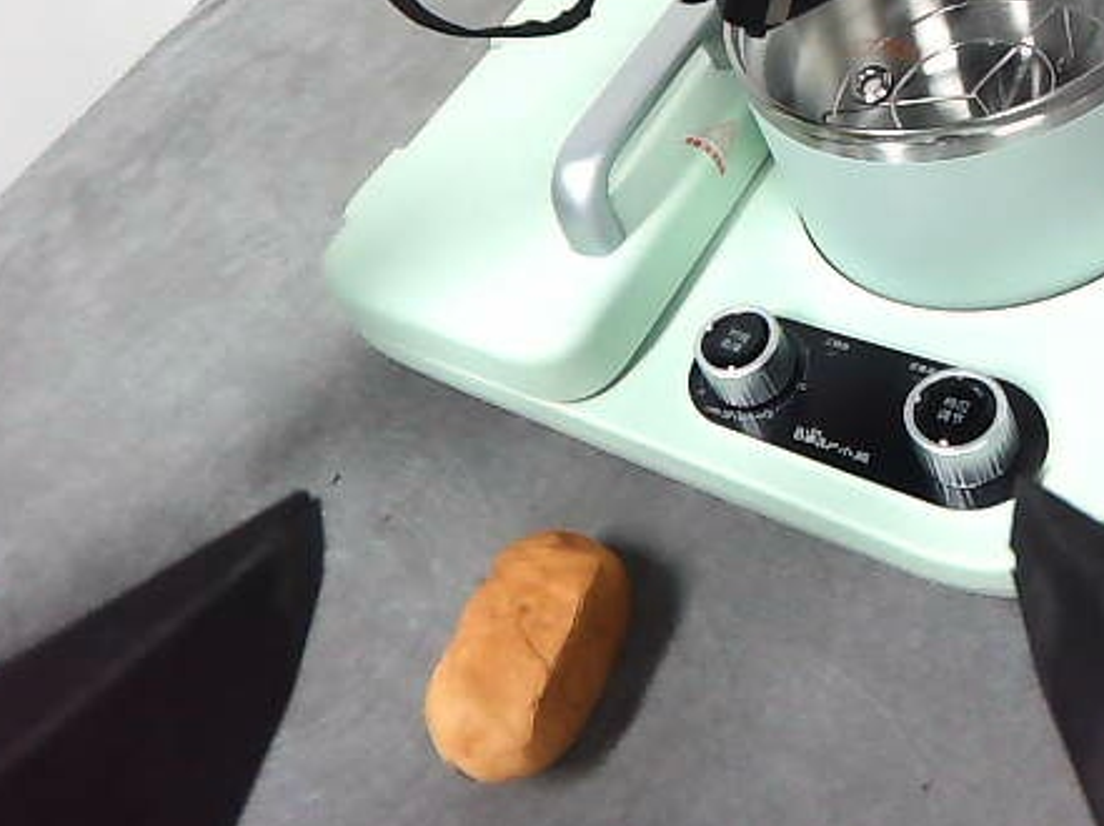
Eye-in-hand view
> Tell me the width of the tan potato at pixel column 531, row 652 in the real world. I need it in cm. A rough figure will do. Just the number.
6
